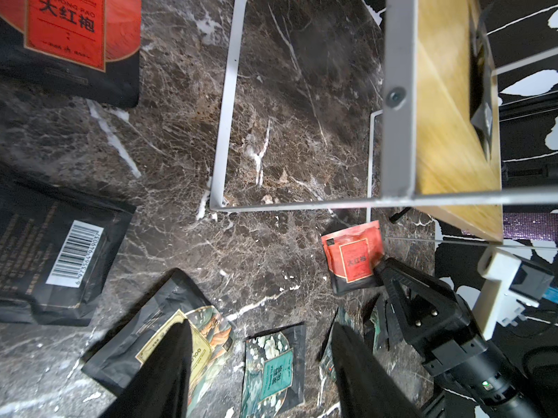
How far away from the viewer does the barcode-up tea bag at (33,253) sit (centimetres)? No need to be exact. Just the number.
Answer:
13
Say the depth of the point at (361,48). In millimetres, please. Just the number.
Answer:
402
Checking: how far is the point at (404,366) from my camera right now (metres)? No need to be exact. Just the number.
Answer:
0.49
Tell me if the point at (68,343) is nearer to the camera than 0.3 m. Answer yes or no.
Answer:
Yes.
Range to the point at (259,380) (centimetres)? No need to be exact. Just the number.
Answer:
23
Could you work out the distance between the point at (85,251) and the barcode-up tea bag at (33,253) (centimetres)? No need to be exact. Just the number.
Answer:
2
